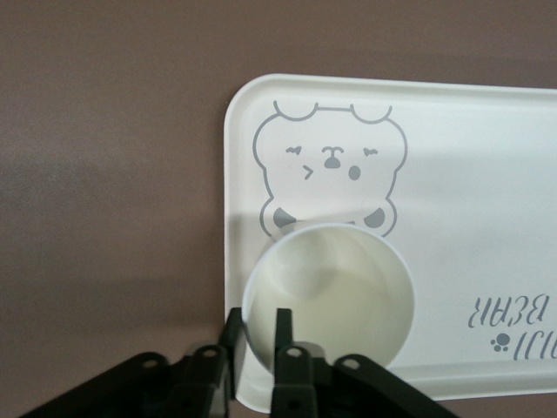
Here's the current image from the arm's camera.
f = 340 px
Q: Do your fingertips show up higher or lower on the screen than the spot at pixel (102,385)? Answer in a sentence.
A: In the shot, the fingertips appear higher than the spot at pixel (102,385).
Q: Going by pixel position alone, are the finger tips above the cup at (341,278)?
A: No.
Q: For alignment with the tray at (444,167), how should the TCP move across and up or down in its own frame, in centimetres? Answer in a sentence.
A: The sideways and vertical offset from the gripper's axis to the tray at (444,167) is 12.1 centimetres right and 8.7 centimetres up.
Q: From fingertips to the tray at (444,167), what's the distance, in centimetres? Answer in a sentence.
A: Distance from the claw tips to the tray at (444,167) is estimated at 16.5 centimetres.
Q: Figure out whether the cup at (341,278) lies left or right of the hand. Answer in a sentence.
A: Measured against the claw, the cup at (341,278) lies right.
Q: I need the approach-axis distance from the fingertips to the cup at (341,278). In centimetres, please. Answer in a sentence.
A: Counting only the direction the gripper points, the cup at (341,278) is ahead of the jaw tips by 5.3 centimetres.
